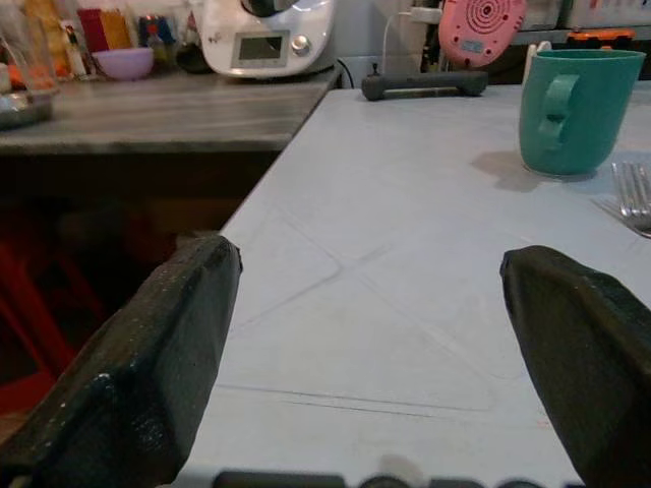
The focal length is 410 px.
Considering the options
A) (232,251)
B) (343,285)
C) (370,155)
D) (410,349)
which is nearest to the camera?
(232,251)

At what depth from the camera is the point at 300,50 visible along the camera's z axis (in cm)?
80.6

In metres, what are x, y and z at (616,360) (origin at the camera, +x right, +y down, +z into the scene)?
(0.044, 0.018, 0.062)

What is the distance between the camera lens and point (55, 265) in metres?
1.007

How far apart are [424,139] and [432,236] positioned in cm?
22.6

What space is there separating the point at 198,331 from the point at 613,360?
68 mm

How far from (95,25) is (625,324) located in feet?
4.203

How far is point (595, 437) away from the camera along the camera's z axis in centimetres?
6.9

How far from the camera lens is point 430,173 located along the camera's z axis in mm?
368

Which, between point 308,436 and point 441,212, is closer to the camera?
point 308,436

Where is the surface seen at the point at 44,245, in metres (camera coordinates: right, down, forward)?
(-0.623, 0.011, 0.919)

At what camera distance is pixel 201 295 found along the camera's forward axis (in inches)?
3.01

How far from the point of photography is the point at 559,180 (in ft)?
1.105

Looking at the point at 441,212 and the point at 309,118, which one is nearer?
the point at 441,212

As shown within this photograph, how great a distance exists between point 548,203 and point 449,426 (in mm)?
215

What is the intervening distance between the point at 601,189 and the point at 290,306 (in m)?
0.265

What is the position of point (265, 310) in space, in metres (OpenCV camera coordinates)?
(-0.030, 0.036, 0.210)

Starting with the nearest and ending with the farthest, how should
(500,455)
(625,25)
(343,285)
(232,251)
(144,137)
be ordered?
(232,251) → (500,455) → (343,285) → (144,137) → (625,25)

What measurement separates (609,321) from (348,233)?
21.5 cm

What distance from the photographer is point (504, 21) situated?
0.657 meters

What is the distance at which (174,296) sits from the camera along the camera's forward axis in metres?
0.069

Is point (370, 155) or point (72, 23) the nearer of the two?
point (370, 155)

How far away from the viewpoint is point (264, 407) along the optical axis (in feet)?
0.523
